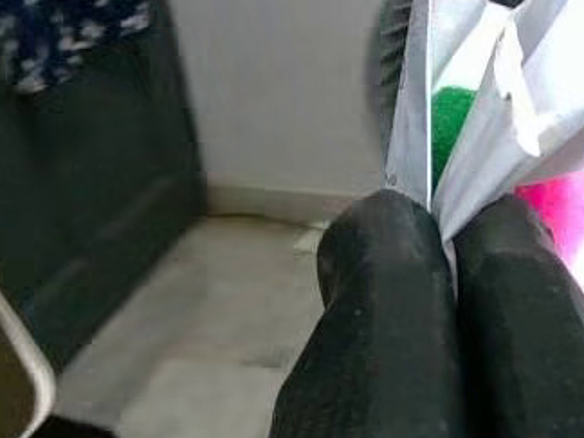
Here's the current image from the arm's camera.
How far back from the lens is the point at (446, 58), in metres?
Roughly 0.106 metres from the viewpoint.
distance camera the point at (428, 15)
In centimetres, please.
The camera is 10.8 centimetres from the point at (428, 15).
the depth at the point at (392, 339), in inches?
2.4 inches or so.
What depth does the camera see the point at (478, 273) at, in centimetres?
About 7.5 centimetres.
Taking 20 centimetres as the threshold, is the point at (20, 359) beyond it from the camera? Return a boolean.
true
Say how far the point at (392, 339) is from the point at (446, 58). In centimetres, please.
~5.8 centimetres
